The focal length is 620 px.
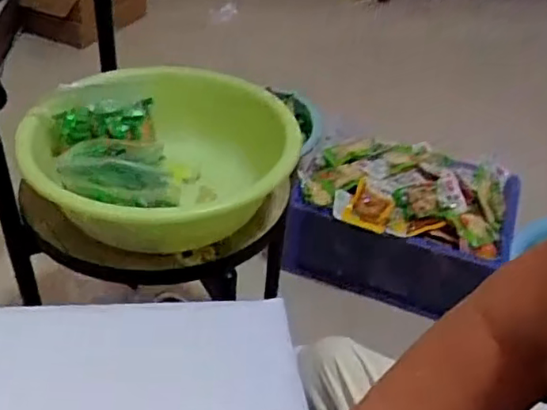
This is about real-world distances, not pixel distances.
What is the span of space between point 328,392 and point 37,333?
293 millimetres

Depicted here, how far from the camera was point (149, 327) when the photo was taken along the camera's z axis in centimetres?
59.2

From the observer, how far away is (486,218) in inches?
47.41

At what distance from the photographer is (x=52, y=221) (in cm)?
73.8

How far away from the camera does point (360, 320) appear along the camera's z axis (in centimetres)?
121.1

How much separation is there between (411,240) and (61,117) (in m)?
0.681

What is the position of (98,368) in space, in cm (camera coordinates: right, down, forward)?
(-15.7, 14.6, 55.2)

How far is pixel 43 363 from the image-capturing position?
54.2 cm

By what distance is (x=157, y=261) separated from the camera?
0.734 metres

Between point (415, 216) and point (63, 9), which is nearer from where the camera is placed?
point (415, 216)

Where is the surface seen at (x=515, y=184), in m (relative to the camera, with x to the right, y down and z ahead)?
(0.490, -0.043, 1.293)

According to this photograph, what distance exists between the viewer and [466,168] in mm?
1323

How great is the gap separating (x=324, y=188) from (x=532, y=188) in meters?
0.419

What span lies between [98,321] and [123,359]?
0.162ft

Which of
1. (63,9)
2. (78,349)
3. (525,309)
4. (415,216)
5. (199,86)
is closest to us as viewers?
(525,309)

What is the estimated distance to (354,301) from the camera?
1241 mm

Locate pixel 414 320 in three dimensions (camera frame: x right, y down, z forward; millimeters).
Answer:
(264, 218, 1187)

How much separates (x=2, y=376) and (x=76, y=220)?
0.225 m

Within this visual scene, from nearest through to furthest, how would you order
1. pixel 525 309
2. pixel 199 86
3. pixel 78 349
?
pixel 525 309 < pixel 78 349 < pixel 199 86

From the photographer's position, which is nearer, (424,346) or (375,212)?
(424,346)

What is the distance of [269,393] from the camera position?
557 millimetres

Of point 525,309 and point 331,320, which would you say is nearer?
point 525,309

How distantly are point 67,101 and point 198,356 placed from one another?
411mm
